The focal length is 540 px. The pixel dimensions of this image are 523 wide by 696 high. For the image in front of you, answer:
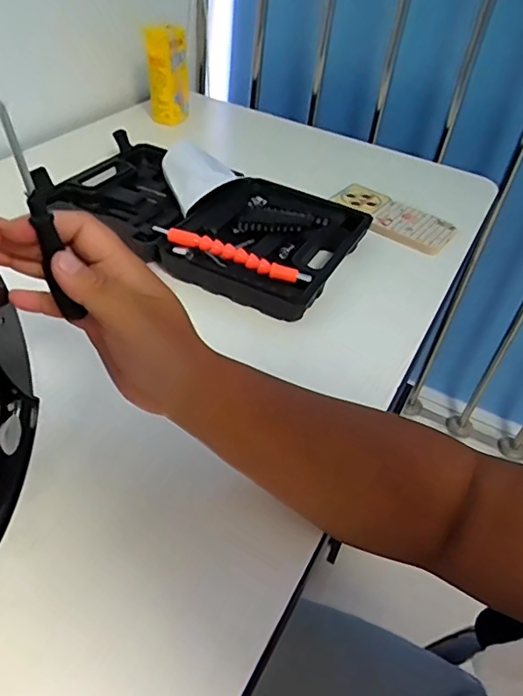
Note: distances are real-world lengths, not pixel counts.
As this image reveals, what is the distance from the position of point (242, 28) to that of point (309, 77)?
17.8cm

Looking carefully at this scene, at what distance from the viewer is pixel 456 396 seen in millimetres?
1347

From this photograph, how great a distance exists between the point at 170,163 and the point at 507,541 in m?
0.554

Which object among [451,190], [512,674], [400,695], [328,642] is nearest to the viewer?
[512,674]

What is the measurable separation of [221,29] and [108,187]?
666mm

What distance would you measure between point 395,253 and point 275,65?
0.604 m

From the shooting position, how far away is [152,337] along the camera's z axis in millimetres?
282

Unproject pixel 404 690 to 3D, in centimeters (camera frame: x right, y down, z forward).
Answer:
(12.2, 29.3, 46.0)

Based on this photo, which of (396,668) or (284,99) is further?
(284,99)

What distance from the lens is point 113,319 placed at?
279 millimetres

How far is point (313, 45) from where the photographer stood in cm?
101.7

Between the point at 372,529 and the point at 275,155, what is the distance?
34.90 inches

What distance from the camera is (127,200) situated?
2.114 feet

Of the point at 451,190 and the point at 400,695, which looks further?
the point at 451,190

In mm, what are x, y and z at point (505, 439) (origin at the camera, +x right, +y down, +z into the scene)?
(579, 217, 1275)

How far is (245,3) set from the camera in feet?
3.450

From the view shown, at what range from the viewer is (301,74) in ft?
3.489

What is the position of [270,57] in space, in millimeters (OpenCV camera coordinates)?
(18, -566, 1048)

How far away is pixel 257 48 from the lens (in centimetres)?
107.1

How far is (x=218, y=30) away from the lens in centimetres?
113.2

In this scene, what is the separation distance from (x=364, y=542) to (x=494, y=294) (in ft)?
2.950

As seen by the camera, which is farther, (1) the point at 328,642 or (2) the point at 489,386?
(2) the point at 489,386

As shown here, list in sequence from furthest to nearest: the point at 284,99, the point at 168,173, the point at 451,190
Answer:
the point at 284,99, the point at 451,190, the point at 168,173
